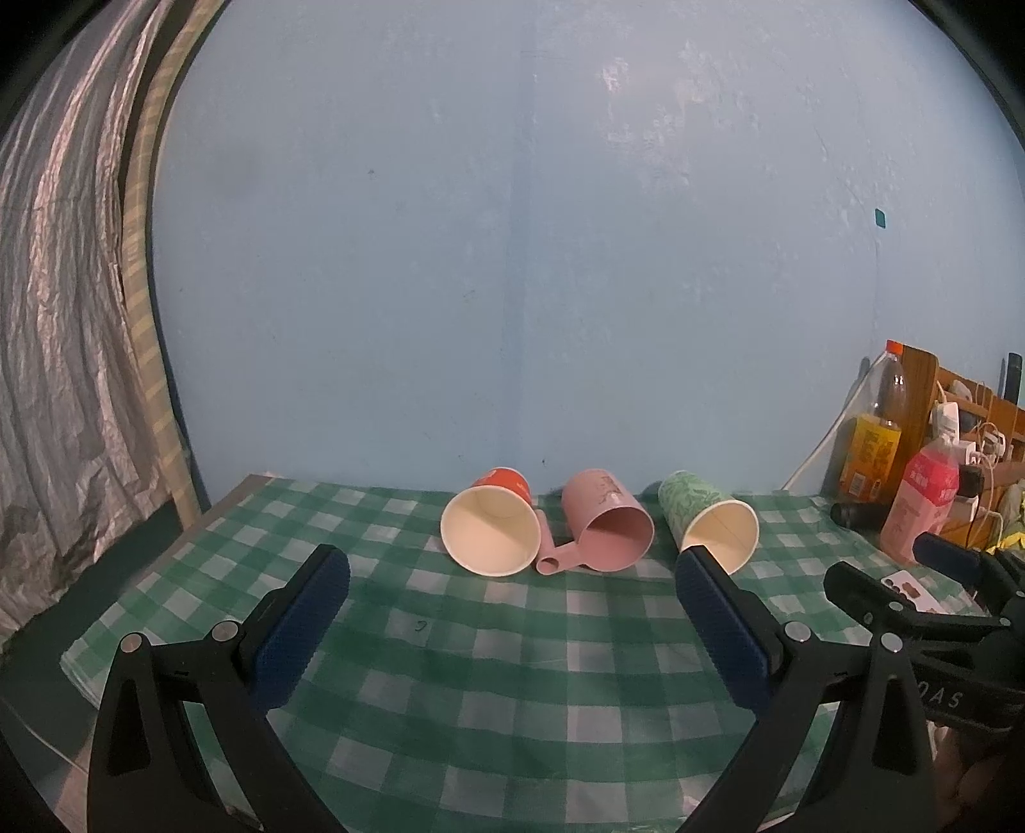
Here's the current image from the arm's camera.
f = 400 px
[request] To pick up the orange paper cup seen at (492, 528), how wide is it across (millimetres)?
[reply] Looks like 87 millimeters.
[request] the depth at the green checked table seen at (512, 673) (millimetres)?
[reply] Somewhere near 241 millimeters.
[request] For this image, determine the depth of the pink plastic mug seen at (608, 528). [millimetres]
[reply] Roughly 391 millimeters from the viewpoint.
